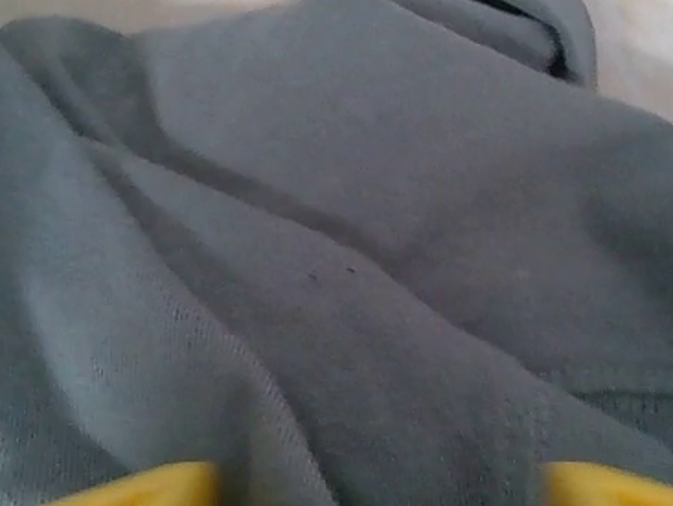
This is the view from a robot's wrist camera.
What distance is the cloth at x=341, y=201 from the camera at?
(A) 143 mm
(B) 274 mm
(A)

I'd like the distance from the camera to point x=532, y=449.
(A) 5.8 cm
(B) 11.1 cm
(B)

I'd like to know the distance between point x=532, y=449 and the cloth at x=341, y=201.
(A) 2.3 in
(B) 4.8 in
(A)

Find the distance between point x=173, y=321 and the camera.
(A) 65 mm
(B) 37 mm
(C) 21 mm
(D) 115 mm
(D)

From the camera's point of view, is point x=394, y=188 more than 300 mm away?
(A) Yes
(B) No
(B)

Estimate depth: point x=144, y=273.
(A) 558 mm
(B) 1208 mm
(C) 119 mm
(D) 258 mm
(C)

